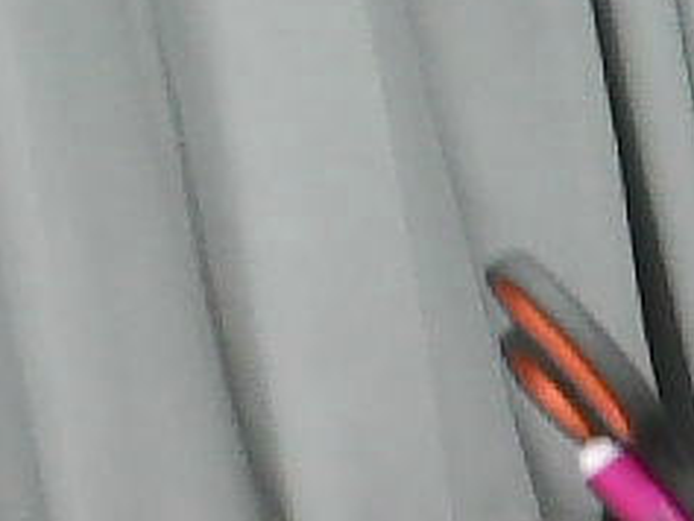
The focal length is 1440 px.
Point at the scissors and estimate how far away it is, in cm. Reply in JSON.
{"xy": [569, 367], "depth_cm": 40.4}
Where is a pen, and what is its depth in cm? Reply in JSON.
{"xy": [648, 513], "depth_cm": 38.0}
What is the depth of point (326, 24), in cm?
64.6
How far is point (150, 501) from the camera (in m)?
0.650
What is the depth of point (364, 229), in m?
0.664
